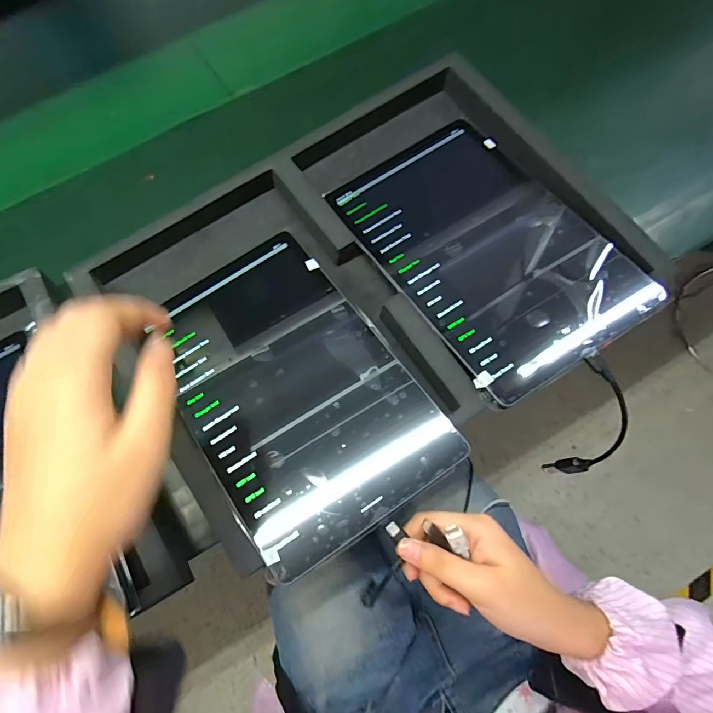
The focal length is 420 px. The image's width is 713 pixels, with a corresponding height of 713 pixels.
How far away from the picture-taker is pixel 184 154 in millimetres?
546

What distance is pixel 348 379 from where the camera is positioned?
1.095 ft

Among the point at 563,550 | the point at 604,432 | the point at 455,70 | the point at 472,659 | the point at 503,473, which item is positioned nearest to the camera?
the point at 472,659

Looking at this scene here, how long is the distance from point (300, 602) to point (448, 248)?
38.7 cm

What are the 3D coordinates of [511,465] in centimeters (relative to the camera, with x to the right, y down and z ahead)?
(37.3, 27.7, 105.8)

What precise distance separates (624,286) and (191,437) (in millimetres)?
366

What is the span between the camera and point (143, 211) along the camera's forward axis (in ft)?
1.800

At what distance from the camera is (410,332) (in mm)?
354

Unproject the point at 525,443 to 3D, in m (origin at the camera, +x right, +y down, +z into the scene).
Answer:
(0.414, 0.227, 1.083)

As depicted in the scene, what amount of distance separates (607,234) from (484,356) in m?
0.158

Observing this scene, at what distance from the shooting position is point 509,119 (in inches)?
17.03

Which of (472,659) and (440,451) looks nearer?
(440,451)

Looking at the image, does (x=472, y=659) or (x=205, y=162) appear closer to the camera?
(x=472, y=659)

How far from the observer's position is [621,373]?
116.2 cm

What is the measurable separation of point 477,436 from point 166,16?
126.3 centimetres

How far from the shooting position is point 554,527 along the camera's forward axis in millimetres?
974

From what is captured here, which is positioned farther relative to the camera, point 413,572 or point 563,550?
point 563,550

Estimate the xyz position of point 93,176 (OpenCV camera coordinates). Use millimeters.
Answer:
(-319, -213, 509)

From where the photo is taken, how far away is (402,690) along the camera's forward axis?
38.1 centimetres

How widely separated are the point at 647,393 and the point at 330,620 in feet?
3.515

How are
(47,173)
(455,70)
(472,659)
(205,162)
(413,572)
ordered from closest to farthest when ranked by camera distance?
(413,572), (472,659), (455,70), (205,162), (47,173)

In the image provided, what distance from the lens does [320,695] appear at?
392 millimetres

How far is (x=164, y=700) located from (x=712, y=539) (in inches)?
50.73
